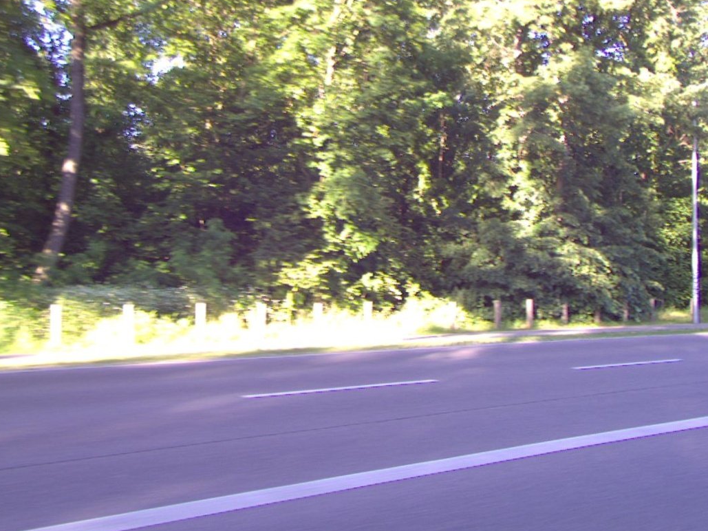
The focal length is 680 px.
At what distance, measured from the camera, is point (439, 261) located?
2734cm

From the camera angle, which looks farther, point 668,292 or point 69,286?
point 668,292

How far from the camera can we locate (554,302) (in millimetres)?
23451

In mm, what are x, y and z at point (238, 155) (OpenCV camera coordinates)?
(-3617, -3281, 20821)

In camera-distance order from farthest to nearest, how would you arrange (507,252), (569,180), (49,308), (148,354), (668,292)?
(668,292), (569,180), (507,252), (49,308), (148,354)

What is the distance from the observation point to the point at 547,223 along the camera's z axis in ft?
80.5

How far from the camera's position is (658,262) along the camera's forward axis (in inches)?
1264

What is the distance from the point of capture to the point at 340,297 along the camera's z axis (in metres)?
19.9

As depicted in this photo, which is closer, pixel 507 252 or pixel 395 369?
pixel 395 369

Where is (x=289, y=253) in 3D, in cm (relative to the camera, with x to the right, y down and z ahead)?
(-179, -32, 1838)

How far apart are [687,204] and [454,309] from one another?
14.9 m

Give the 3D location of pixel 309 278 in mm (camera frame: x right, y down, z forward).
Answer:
(-1241, 340, 18417)

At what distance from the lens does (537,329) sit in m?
18.8

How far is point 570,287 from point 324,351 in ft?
46.9

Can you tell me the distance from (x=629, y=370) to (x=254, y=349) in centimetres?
620

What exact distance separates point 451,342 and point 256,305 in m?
6.37

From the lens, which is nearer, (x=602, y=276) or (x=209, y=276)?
(x=209, y=276)

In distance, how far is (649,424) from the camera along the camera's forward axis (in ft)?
23.0

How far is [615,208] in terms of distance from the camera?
26410mm

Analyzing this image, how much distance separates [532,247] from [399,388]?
52.0 feet

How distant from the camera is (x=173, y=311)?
57.6 ft

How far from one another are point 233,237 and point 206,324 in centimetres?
651

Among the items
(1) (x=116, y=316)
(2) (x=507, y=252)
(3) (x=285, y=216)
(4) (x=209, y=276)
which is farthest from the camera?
(2) (x=507, y=252)
